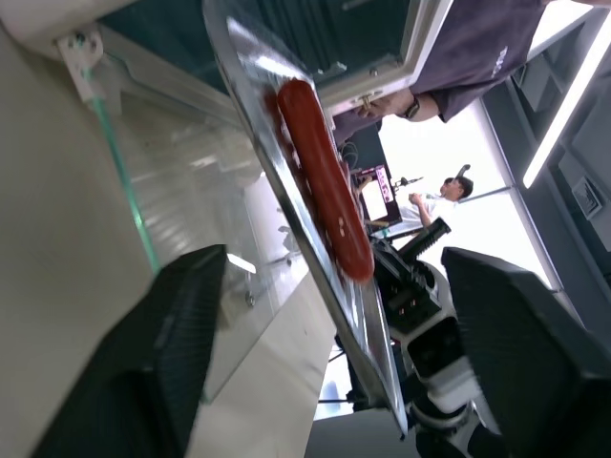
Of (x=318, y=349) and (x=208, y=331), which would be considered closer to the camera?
(x=208, y=331)

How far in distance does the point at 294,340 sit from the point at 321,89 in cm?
26.3

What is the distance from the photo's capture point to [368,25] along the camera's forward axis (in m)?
0.35

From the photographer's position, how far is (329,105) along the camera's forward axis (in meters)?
0.39

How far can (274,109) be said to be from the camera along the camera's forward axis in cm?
14.1

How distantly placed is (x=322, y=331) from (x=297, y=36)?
36.0 cm

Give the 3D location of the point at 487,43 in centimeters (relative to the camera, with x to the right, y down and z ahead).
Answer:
(48.7, -50.1, 99.2)

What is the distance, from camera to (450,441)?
34.6 cm

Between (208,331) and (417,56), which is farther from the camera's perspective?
(417,56)

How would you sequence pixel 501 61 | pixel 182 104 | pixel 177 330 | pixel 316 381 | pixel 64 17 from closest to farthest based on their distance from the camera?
pixel 177 330 < pixel 64 17 < pixel 182 104 < pixel 316 381 < pixel 501 61

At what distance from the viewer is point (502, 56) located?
40.23 inches

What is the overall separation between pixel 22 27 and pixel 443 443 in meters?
0.42

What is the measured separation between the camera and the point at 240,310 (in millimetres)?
305

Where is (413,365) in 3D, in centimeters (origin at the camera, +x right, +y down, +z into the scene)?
(7.5, 9.3, 25.7)

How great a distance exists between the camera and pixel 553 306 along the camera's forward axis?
66mm

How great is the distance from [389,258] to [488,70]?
39.91 inches

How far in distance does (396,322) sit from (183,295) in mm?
227

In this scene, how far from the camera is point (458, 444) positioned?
345 mm

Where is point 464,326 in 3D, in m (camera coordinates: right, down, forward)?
(0.038, 0.023, 0.090)

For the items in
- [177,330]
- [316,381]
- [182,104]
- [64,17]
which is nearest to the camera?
[177,330]

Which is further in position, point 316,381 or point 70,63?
point 316,381

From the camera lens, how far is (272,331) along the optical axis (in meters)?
0.36

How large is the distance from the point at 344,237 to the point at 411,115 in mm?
1023
